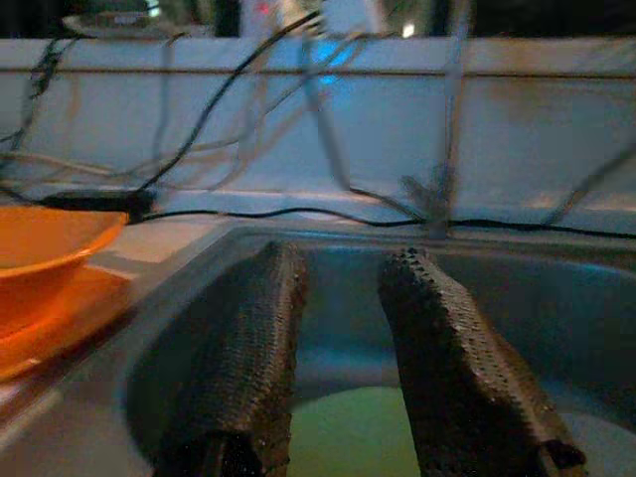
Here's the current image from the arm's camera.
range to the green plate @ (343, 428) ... 0.384 m
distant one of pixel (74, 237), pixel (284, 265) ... Pixel (74, 237)
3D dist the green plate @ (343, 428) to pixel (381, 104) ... 0.373 m
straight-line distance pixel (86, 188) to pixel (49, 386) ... 0.444 m
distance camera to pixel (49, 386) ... 0.206 m
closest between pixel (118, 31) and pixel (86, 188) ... Pixel (118, 31)
